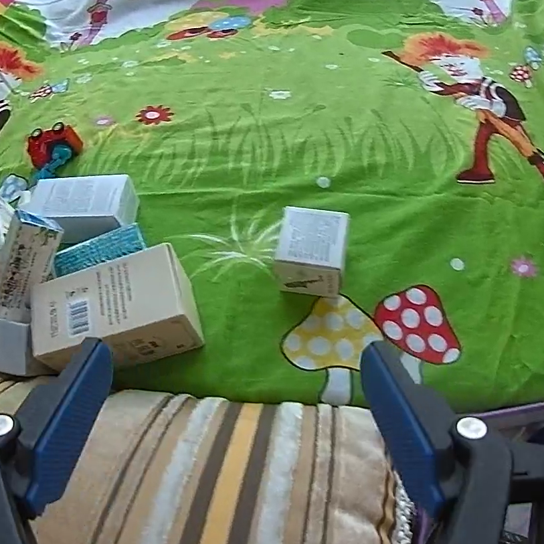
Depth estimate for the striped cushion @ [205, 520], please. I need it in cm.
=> That's 13.8 cm.
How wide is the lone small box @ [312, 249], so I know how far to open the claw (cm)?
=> I'd estimate 4.1 cm.
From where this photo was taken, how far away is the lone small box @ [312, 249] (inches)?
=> The camera is 9.4 in from the lone small box @ [312, 249].
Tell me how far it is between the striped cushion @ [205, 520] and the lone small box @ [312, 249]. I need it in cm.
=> About 15.8 cm, straight-line.
